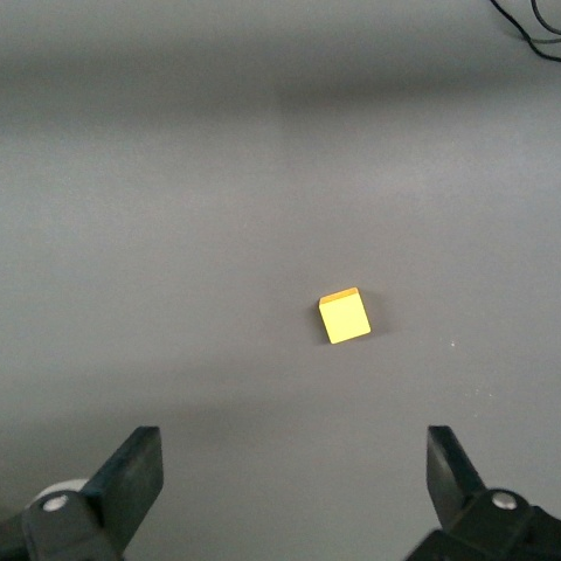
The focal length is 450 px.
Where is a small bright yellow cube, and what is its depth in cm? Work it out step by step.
Position in the image: (341, 309)
Opposite edges: (336, 292), (351, 338)
Apparent size = sqrt((351 - 336)^2 + (338 - 292)^2) = 48 px
Physical size ≈ 5.8 cm
Distance = focal length * physical size / apparent size = 450 * 5.8 / 48 = 54.4 cm
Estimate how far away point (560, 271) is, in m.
0.579
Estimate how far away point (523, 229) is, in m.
0.573
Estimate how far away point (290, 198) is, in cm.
57.5
